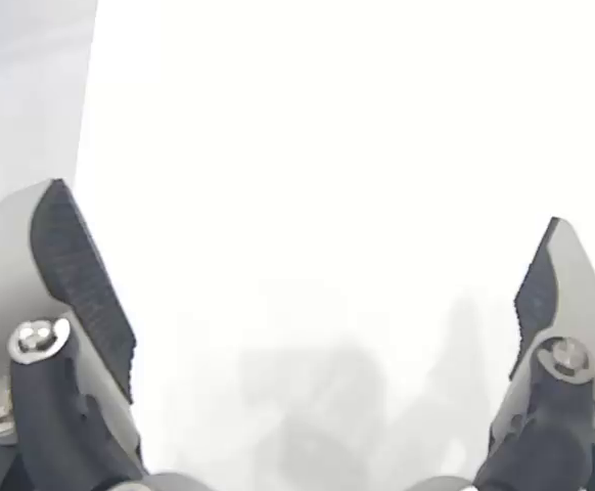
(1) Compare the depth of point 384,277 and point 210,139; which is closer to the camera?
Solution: Point 384,277
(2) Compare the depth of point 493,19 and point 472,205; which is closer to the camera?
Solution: Point 472,205
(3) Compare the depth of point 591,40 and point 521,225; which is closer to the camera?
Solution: Point 521,225
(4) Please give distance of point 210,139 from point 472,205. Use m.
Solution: 0.121 meters
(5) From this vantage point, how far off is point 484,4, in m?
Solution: 0.247 meters
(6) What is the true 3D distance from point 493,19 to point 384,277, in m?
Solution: 0.156 meters
